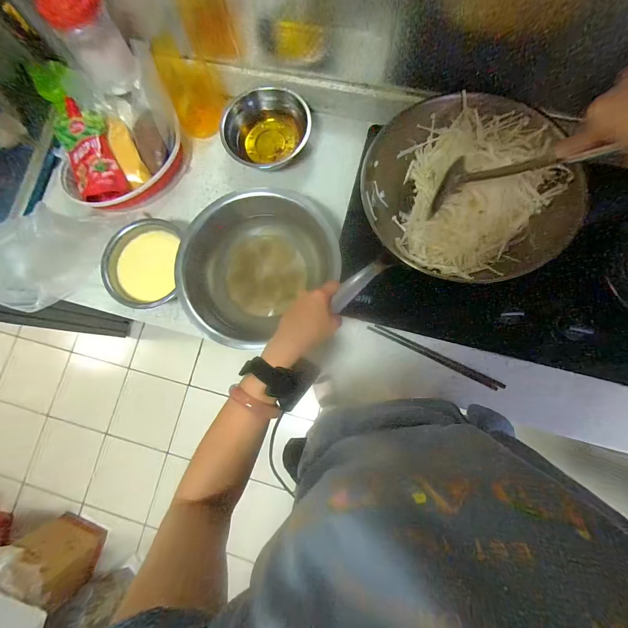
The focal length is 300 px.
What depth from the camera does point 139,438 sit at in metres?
1.453

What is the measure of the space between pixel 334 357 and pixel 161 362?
1.300 metres

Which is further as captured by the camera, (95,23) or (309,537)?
(95,23)

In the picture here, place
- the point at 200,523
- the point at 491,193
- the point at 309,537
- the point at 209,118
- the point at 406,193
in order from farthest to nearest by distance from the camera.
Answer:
1. the point at 209,118
2. the point at 406,193
3. the point at 491,193
4. the point at 200,523
5. the point at 309,537

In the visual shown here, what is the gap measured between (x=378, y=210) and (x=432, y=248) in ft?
0.358

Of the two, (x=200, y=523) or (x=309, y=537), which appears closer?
(x=309, y=537)

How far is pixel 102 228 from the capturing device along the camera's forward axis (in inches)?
23.80

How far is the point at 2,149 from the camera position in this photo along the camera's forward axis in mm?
583

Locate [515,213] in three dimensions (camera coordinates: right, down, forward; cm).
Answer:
(30.4, -15.2, 45.5)

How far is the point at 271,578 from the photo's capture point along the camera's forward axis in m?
0.180

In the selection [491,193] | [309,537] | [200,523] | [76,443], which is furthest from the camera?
[76,443]

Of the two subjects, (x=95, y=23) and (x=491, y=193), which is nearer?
(x=491, y=193)

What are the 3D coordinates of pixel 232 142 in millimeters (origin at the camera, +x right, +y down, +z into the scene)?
(-158, -333, 583)

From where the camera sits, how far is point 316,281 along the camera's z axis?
576 millimetres

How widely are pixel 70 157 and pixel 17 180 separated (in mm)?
135

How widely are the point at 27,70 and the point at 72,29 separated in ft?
0.422

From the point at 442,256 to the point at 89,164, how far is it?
0.660m

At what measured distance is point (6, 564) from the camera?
0.958 metres

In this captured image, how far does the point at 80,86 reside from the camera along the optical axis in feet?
2.125

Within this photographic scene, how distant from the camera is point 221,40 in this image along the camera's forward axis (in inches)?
23.16

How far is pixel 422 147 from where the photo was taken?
516 mm

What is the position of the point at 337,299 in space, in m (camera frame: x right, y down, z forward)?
(0.032, -0.020, 0.414)

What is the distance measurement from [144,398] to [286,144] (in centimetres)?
138.9
